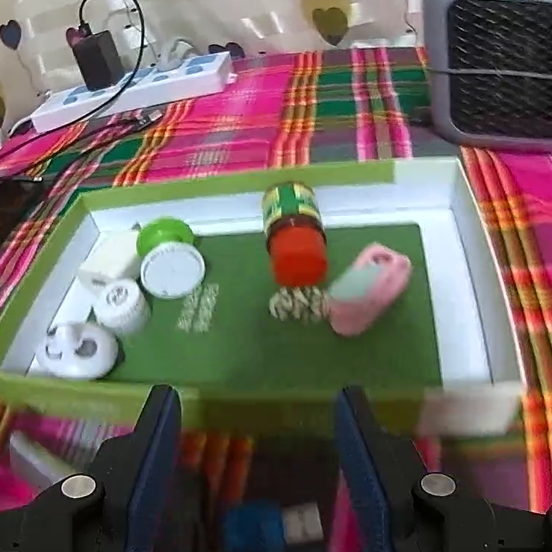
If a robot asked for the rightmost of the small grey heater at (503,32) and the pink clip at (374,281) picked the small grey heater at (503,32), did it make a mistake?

No.

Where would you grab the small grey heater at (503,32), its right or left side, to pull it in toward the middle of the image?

Left.

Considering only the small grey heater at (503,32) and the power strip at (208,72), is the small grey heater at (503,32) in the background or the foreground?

The foreground.

